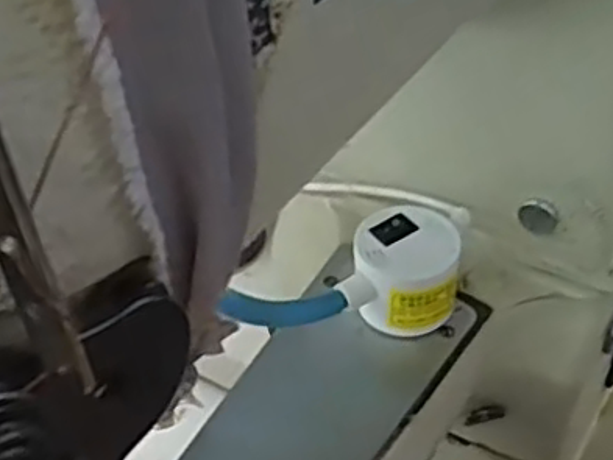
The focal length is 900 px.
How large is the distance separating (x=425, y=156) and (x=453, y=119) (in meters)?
0.022

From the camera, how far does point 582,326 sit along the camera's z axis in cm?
33.0

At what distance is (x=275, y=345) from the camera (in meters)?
0.316

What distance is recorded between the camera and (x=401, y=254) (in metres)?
0.301

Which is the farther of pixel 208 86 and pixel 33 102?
pixel 208 86

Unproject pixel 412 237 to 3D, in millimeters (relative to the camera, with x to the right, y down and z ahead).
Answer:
(37, 3, 307)

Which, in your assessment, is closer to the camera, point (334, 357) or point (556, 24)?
point (556, 24)

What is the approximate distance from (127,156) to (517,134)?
0.756 feet

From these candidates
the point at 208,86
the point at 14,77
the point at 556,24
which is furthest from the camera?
the point at 556,24

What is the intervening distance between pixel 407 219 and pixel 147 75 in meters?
0.215

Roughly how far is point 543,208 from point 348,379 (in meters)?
0.094

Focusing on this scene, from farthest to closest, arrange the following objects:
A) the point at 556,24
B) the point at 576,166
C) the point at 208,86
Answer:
the point at 576,166 → the point at 556,24 → the point at 208,86

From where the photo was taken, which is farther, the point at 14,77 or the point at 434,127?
the point at 434,127

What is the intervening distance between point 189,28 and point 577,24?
19.1 cm

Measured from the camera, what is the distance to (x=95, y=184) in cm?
10.5

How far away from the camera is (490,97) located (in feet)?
1.031

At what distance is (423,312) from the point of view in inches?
12.00

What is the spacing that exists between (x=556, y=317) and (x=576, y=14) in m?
0.118

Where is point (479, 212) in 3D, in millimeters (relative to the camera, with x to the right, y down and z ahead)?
(66, -6, 340)

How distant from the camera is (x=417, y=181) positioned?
13.88 inches

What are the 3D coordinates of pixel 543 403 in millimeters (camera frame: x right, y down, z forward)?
(95, 69, 349)

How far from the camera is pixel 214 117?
12.0 centimetres

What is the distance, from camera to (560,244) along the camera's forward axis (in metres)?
0.326
